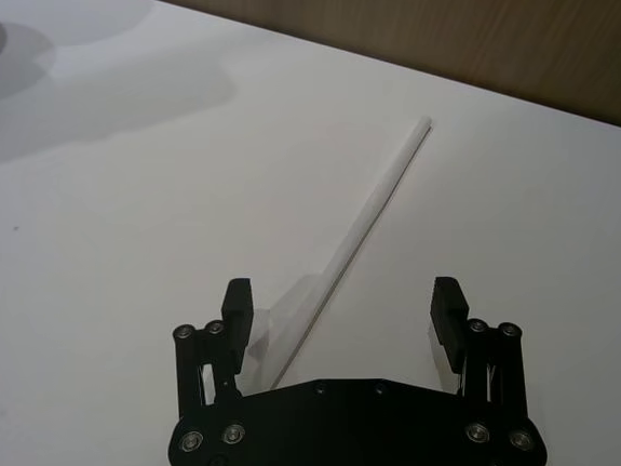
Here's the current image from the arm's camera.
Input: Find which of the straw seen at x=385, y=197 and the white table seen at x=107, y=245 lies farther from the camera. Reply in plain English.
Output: Between the straw seen at x=385, y=197 and the white table seen at x=107, y=245, the object deeper in the scene is the straw.
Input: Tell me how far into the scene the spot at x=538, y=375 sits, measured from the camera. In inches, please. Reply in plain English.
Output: The estimated depth of the spot at x=538, y=375 from the camera is 7.3 inches.
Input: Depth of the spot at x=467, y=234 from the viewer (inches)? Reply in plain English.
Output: In this image, the depth of the spot at x=467, y=234 is roughly 9.5 inches.
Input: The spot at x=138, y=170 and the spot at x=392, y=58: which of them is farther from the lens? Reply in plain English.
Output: Measured from the camera, the farther of the spot at x=138, y=170 and the spot at x=392, y=58 is the spot at x=392, y=58.
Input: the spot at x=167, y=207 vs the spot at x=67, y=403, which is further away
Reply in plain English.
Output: Of the spot at x=167, y=207 and the spot at x=67, y=403, the more distant from the viewpoint is the spot at x=167, y=207.
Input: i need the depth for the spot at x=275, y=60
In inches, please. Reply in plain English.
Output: The camera is separated from the spot at x=275, y=60 by 12.2 inches.
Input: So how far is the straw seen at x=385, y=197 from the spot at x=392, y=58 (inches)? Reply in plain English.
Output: Taking depth into account, the straw seen at x=385, y=197 and the spot at x=392, y=58 are 5.2 inches apart.
